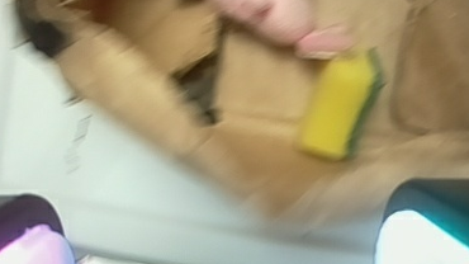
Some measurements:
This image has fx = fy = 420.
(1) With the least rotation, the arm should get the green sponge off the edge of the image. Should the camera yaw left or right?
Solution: left
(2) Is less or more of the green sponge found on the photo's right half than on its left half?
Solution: more
